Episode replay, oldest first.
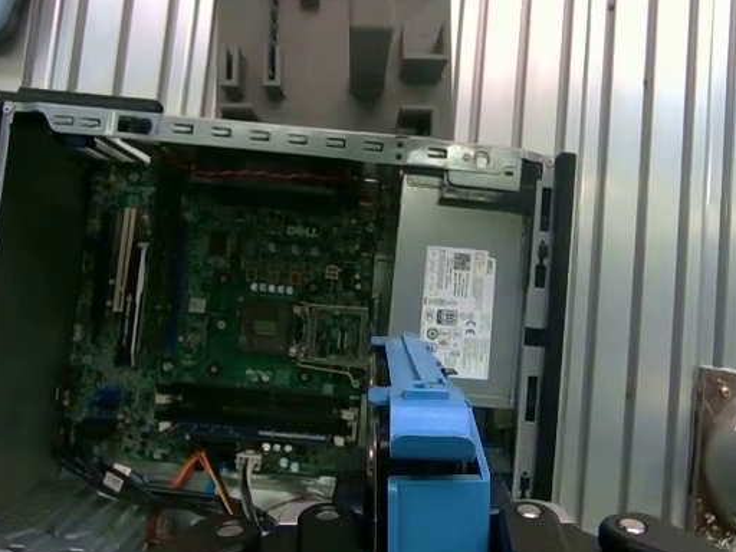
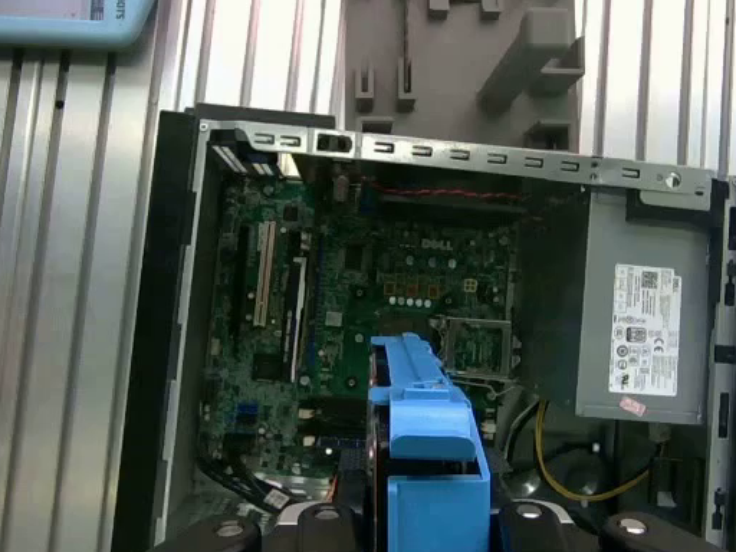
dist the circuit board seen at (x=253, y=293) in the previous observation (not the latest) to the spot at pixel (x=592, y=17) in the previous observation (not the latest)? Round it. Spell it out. Forty centimetres
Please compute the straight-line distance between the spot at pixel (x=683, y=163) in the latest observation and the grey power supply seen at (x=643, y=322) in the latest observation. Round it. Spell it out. Twenty-five centimetres
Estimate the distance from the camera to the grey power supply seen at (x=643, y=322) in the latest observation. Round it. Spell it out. Thirty-four centimetres
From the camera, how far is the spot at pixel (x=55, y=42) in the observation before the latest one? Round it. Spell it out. Fifty centimetres
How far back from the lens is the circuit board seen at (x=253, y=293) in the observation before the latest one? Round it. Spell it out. Forty-eight centimetres
